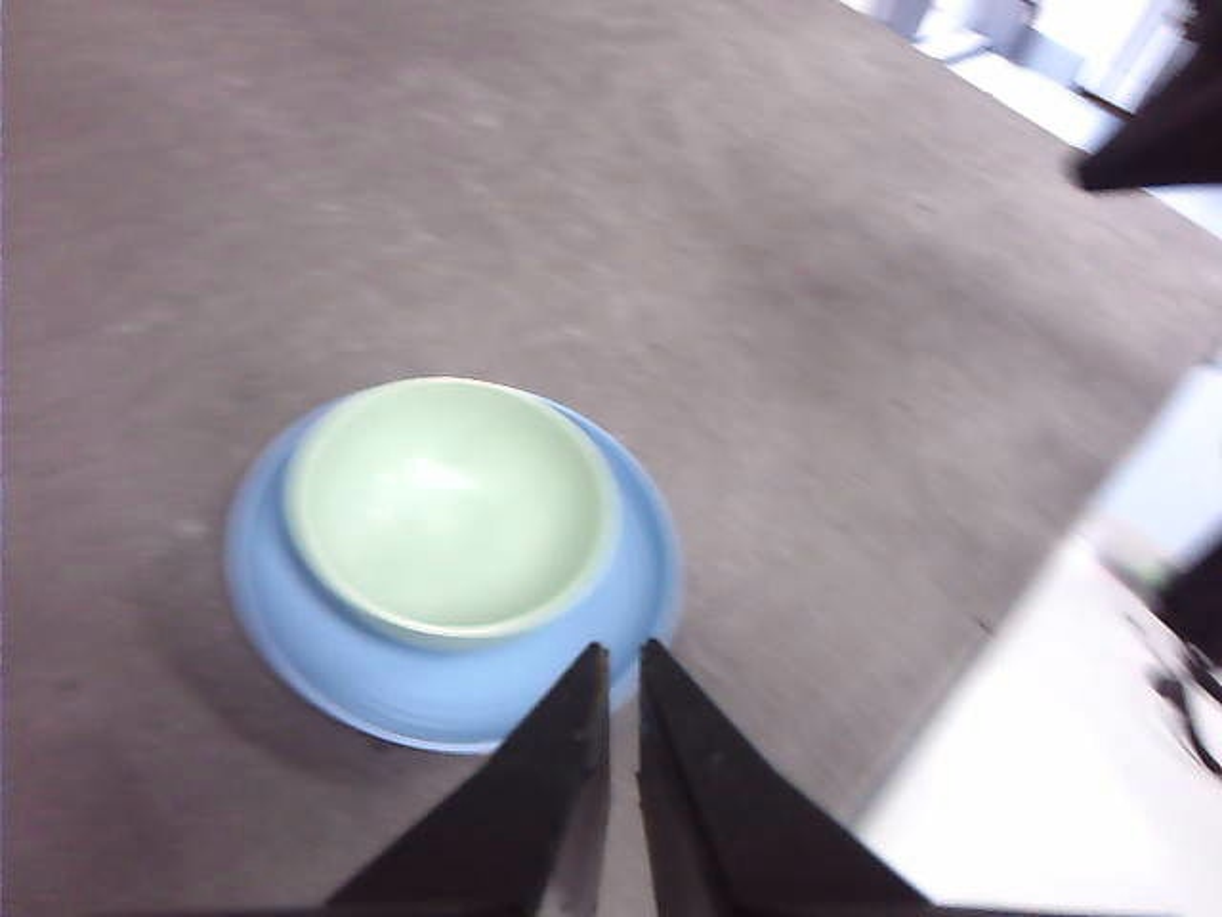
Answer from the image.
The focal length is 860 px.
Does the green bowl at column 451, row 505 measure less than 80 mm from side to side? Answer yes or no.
No.
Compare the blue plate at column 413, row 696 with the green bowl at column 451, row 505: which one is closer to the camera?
Pretty sure it's the blue plate.
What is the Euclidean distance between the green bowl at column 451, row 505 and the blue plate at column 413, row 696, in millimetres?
Approximately 99 mm.
